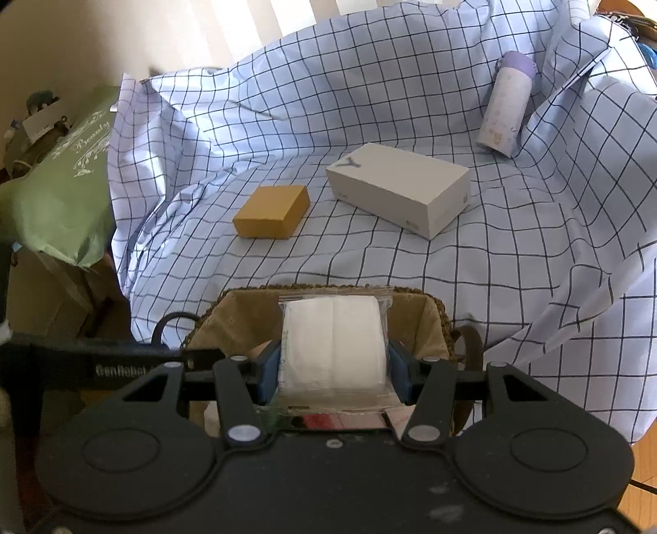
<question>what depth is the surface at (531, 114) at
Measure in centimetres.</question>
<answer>37.5</answer>
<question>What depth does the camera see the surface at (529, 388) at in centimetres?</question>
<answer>6.8</answer>
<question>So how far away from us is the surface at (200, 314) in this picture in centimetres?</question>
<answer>35.1</answer>
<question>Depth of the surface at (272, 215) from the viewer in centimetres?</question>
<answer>39.7</answer>
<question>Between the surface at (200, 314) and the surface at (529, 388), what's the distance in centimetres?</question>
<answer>36.0</answer>
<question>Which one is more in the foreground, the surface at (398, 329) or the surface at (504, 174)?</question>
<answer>surface at (398, 329)</answer>
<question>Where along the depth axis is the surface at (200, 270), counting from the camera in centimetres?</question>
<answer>41.1</answer>
